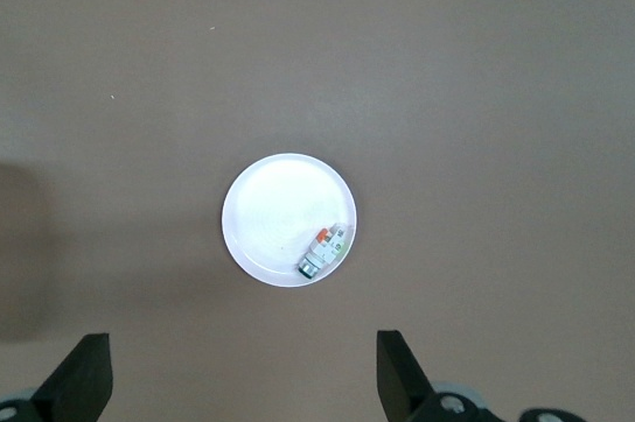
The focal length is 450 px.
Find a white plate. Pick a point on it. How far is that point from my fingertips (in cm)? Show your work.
Where the fingertips would meet: pixel (243, 341), depth ≈ 16.4 cm
White plate: pixel (287, 197), depth ≈ 63.1 cm
Ahead = object depth - fingertip depth = 63.1 - 16.4 = 46.7 cm
Right of the fingertips ≈ 3.1 cm
Down from the fingertips ≈ -3.1 cm
Distance = √(ahead² + right² + down²) = √(46.7² + 3.1² + (-3.1)²) = 46.9 cm
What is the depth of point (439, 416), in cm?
10.0
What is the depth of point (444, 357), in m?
0.649
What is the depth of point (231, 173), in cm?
63.2
